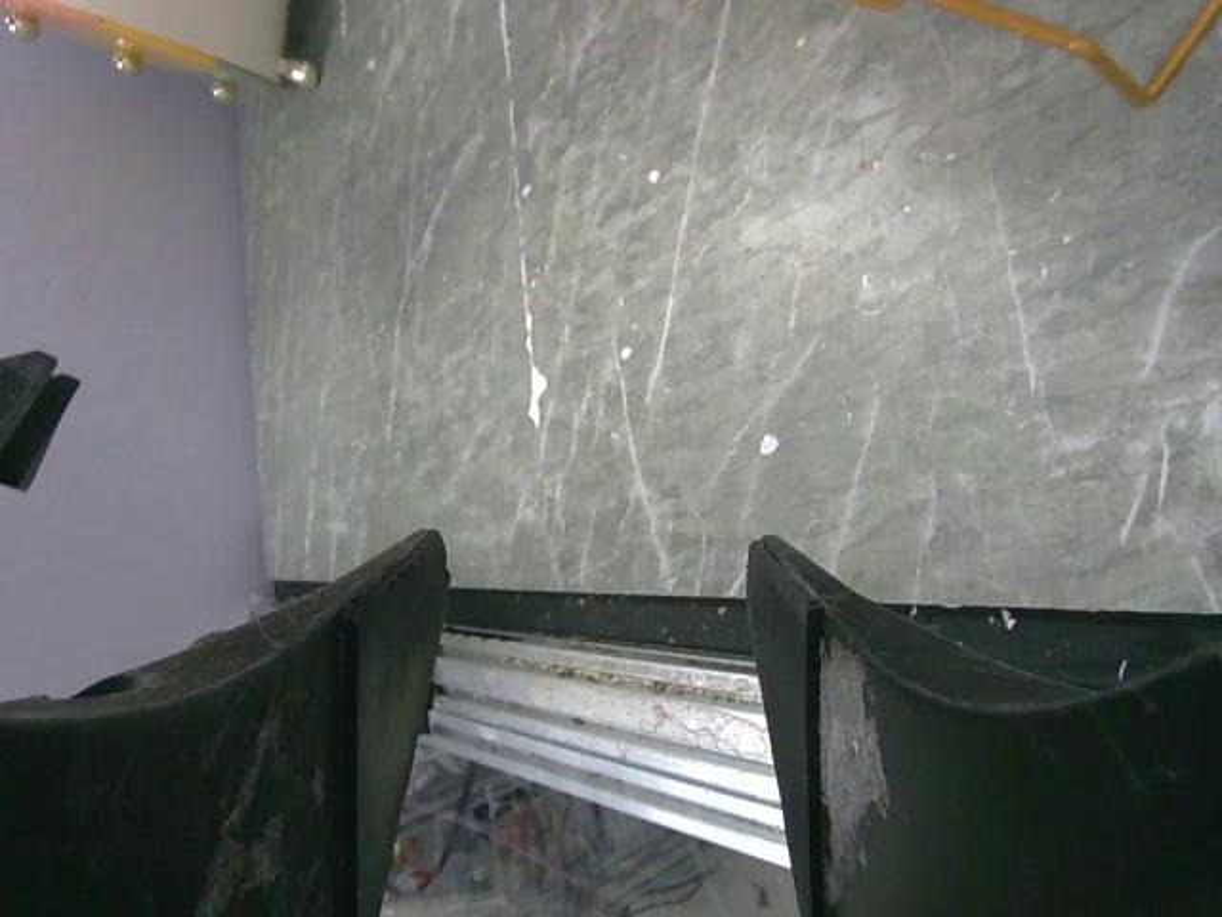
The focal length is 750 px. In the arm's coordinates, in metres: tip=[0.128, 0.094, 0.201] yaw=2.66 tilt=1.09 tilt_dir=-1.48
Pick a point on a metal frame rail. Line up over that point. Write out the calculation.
Metal frame rail: at (631, 707)
Going straight down, the gripper lands at: (986, 483)
Gap right in the image ≈ -0.188 m
Gap up in the image ≈ -0.138 m
Image right, in the arm's axes = (cos(yaw), sin(yaw)) = (cos(2.66), sin(2.66)) = (-0.886, 0.463)
Image up, in the arm's axes = (-sin(yaw), cos(yaw)) = (-0.463, -0.886)
Move = gap right * image right + gap up * image up = -0.188 * (-0.886, 0.463) + (-0.138) * (-0.463, -0.886) = (0.230, 0.035) m
New position = tip + move = (0.128, 0.094) + (0.230, 0.035) = (0.358, 0.129) m
Distance to move = sqrt(0.230^2 + 0.035^2) = 0.233 m
Already lined up (within 0.02 m)? 0.233 >= 0.02, so no
